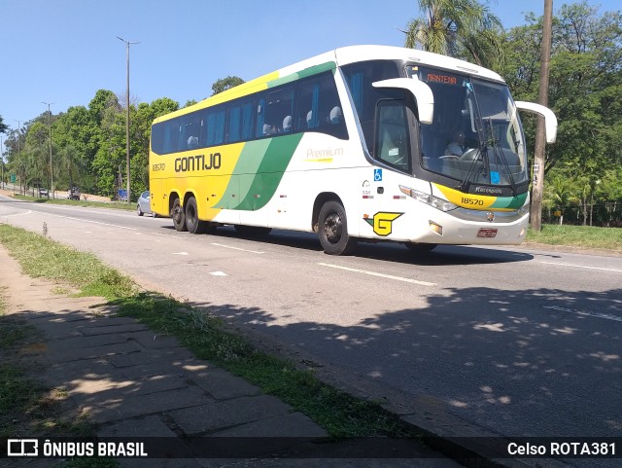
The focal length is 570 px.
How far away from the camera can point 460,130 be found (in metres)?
10.2

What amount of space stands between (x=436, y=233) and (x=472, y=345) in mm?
4770

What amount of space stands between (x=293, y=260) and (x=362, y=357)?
6.58m

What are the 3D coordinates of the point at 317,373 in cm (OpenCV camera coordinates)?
(5, 106, 434)

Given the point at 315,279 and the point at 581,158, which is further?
the point at 581,158

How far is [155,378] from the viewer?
417cm

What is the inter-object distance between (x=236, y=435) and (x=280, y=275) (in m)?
6.29

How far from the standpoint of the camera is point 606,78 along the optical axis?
29.7 meters

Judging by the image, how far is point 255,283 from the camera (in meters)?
8.81

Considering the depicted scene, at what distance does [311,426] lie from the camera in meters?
3.35

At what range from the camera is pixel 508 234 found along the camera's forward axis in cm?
1061

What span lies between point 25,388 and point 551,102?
93.3ft

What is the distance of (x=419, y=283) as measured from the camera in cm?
860

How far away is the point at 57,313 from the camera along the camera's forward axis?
623cm

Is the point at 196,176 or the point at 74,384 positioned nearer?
the point at 74,384

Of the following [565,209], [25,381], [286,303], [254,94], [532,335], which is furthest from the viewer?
[565,209]

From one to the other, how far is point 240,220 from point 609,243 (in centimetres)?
970

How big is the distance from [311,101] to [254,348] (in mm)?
8646

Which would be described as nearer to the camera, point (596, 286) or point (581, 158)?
point (596, 286)

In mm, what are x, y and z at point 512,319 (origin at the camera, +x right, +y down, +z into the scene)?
(2209, 937, 6215)

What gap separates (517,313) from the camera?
6484 mm

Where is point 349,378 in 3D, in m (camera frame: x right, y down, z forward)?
(0.29, 1.08, 4.27)

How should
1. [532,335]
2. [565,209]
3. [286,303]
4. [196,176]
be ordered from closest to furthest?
[532,335] → [286,303] → [196,176] → [565,209]
